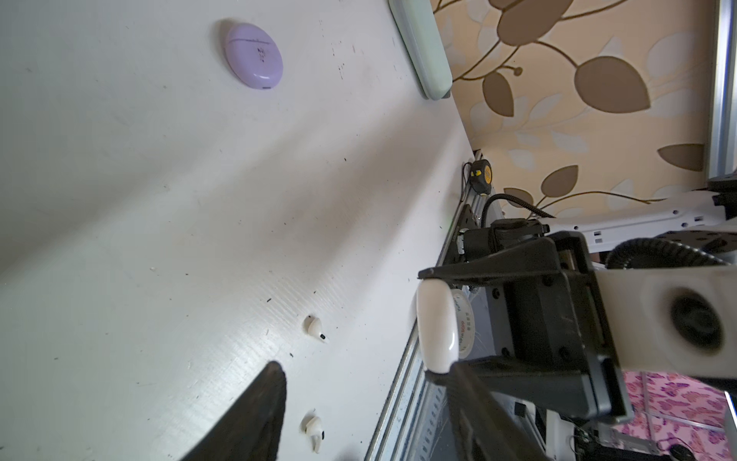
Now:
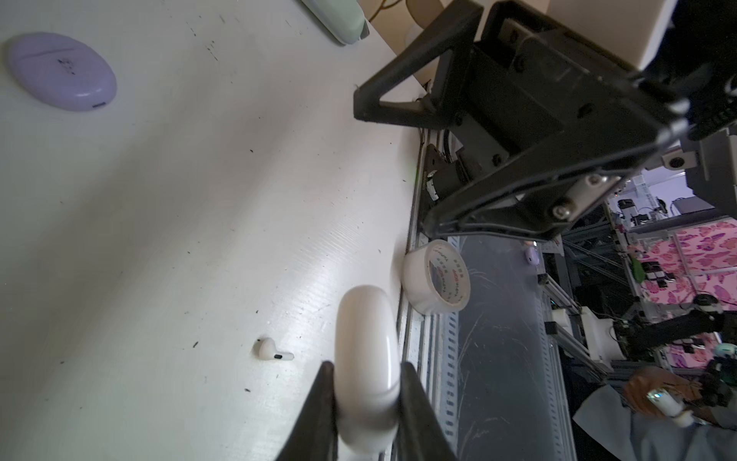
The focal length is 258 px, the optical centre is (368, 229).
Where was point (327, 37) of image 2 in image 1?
[417, 88]
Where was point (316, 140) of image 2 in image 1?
[390, 168]
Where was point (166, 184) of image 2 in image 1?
[285, 163]
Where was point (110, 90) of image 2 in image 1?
[277, 79]
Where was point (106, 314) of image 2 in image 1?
[222, 249]
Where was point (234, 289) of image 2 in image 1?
[305, 266]
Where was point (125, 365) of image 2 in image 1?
[222, 295]
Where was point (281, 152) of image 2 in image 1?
[364, 168]
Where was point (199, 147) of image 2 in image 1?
[313, 143]
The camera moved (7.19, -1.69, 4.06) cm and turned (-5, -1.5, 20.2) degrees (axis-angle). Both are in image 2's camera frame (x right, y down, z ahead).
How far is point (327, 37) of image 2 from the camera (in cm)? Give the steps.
In image 1: (417, 88)
Lens distortion: small, but non-square pixels can throw off triangulation
Depth by eye: about 41.1 cm
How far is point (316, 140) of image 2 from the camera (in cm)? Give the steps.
In image 1: (390, 168)
Lens distortion: small
With the camera's turn undone = (390, 168) rotated by (5, 1.5, -20.2) degrees = (370, 139)
Disparity in x = 370 - 316 = 54 px
Pixels from centre = 370 - 368 = 2 px
Depth = (focal length * move right - pixels from centre * move ahead) / disparity = (258 * 7.19 - 2 * 4.06) / 54 = (1855.02 - 8.12) / 54 = 1846.9 / 54 = 34.2 cm
